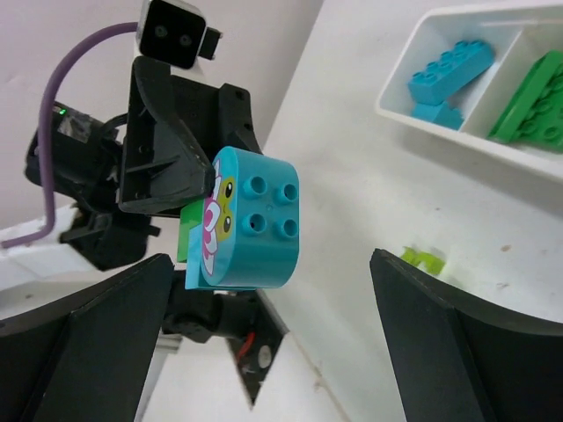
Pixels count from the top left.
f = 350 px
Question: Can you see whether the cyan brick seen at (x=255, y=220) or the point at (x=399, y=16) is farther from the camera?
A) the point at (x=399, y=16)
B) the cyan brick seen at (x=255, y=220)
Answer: A

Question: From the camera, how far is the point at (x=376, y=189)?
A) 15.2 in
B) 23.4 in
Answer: A

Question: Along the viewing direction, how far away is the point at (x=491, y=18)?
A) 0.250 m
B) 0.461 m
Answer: A

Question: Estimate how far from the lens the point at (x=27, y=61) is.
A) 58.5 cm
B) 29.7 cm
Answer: A

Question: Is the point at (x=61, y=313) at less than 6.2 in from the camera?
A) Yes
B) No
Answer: A

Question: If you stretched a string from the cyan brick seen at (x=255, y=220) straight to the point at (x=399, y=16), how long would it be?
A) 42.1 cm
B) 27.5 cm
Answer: A

